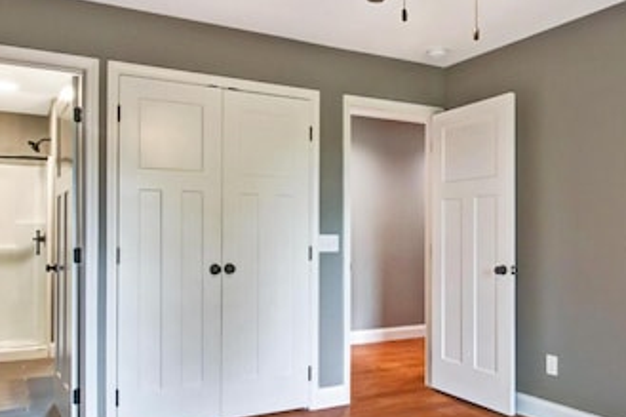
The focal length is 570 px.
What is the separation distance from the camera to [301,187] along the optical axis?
376 centimetres

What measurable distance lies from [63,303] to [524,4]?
320 centimetres

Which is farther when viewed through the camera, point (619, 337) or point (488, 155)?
point (488, 155)

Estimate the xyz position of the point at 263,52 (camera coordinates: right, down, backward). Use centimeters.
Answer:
(-32, -99, -371)

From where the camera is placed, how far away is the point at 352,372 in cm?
482

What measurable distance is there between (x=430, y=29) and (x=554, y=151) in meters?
1.07

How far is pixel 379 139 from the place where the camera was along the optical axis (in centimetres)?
645

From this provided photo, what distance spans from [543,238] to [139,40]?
107 inches

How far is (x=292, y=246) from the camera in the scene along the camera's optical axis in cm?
371

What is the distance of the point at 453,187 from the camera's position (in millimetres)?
4036

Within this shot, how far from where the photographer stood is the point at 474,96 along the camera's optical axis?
13.7 ft

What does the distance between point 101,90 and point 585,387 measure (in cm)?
324

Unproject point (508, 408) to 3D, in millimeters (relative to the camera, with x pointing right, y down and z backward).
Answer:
(1232, 1262, -3562)

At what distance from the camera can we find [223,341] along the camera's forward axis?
3454 millimetres

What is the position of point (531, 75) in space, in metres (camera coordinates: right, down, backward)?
(1.40, -0.85, -3.75)

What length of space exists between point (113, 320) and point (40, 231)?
2.93 m

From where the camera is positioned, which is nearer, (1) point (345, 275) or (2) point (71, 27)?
(2) point (71, 27)

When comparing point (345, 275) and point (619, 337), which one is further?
point (345, 275)

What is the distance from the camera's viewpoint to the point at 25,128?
5579 mm

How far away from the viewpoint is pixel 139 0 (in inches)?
125

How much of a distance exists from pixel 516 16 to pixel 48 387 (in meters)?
4.13
